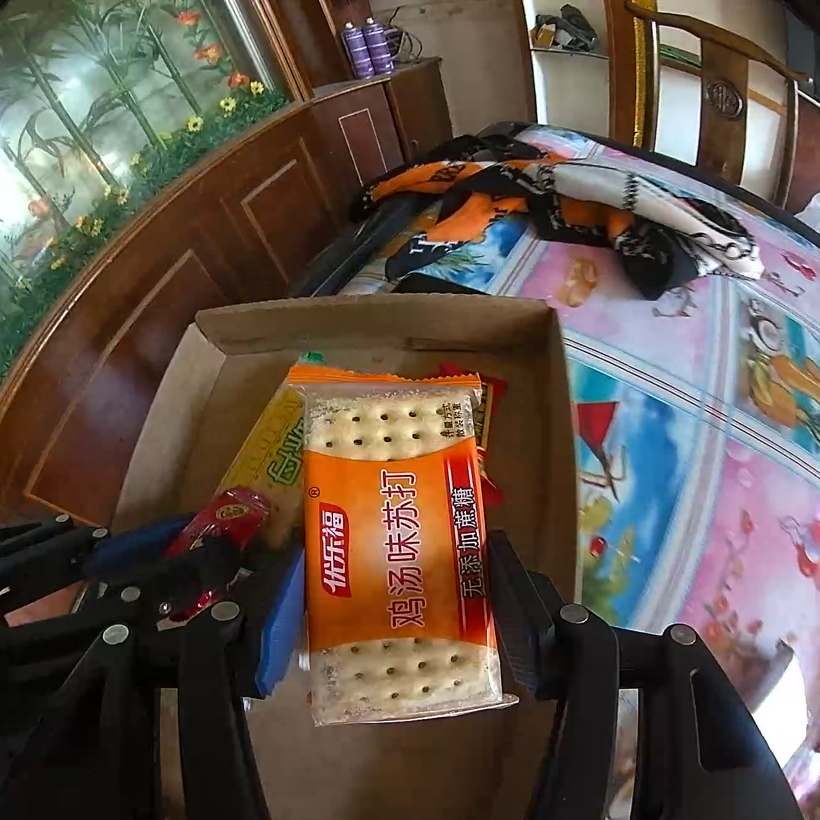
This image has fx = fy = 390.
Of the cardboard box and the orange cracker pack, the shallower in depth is the orange cracker pack.
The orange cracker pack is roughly 5.2 cm across.
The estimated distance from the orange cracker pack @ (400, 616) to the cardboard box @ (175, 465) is 16.7 cm.
